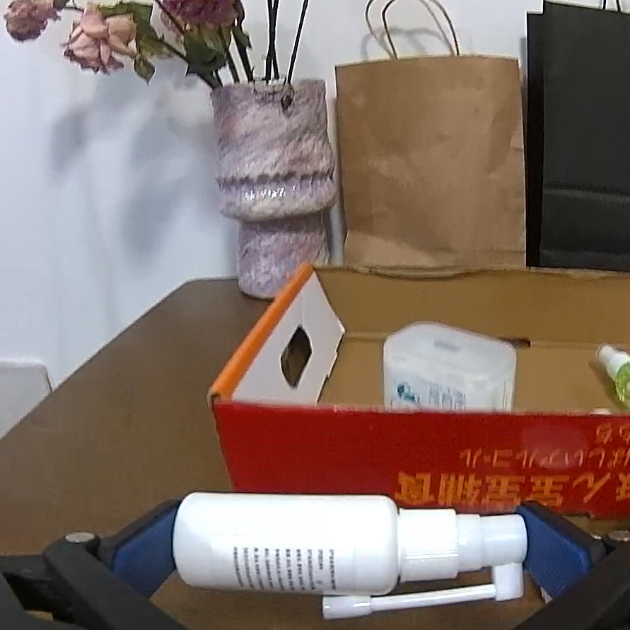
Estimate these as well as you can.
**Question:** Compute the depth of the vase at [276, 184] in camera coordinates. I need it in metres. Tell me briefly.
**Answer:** Depth: 0.517 m.

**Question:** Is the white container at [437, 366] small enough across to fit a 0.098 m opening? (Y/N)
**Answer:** Y

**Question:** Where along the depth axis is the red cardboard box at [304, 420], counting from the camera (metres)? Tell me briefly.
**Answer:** Estimated at 0.243 m.

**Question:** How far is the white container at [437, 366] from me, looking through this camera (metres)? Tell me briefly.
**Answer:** Roughly 0.247 m.

